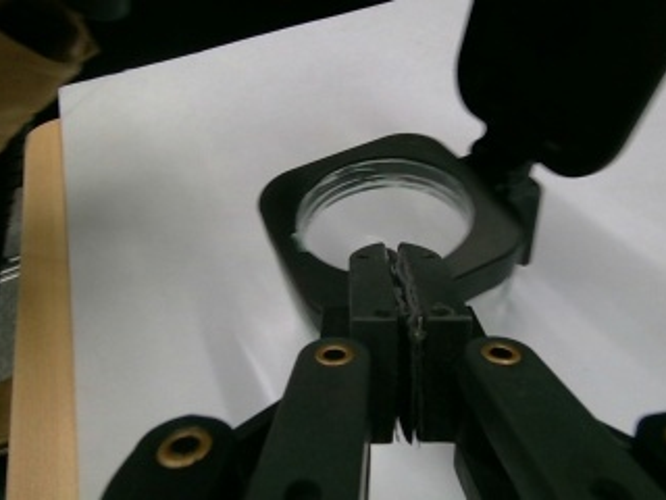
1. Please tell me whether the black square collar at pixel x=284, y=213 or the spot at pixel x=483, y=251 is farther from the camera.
The black square collar at pixel x=284, y=213
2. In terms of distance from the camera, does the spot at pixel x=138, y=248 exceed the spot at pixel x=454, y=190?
Yes
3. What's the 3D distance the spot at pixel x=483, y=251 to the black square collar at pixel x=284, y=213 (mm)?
65 millimeters
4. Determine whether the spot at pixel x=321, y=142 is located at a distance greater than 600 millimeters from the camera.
No
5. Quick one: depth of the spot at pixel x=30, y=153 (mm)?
363 millimeters
